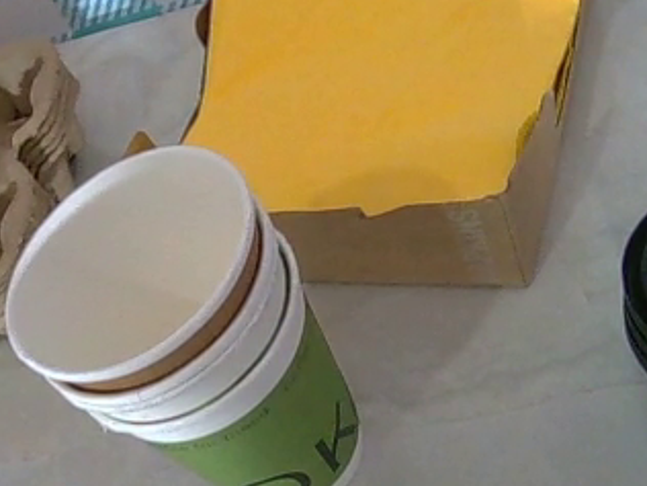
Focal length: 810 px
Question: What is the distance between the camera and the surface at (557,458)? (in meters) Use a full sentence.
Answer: The estimated depth of the surface at (557,458) from the camera is 0.307 meters.

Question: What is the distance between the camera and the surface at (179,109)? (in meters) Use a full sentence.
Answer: The estimated depth of the surface at (179,109) from the camera is 0.545 meters.

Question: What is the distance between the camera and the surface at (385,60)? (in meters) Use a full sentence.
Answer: The estimated depth of the surface at (385,60) from the camera is 0.430 meters.

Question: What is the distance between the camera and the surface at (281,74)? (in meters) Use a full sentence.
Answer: The estimated depth of the surface at (281,74) from the camera is 0.458 meters.

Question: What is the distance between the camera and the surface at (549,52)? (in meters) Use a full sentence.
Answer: The estimated depth of the surface at (549,52) from the camera is 0.393 meters.

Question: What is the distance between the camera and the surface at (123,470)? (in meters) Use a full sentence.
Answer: The estimated depth of the surface at (123,470) from the camera is 0.373 meters.

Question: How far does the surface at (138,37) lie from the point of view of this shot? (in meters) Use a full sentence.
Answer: The distance between the camera and the surface at (138,37) comes out to 0.631 meters.

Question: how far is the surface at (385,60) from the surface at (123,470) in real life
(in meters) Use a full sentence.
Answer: The surface at (123,470) and the surface at (385,60) are 0.245 meters apart.

